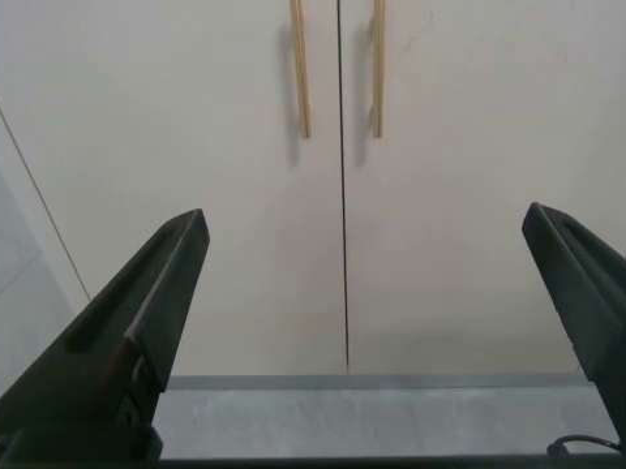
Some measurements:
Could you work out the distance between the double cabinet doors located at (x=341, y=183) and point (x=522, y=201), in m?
0.221 m
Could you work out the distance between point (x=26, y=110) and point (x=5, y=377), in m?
0.324 m
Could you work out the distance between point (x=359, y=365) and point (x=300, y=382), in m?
0.145 m
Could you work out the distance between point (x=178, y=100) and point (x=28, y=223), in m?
0.277 m
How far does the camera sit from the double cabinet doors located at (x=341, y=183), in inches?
19.9 in
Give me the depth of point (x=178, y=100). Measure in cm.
46.1 cm
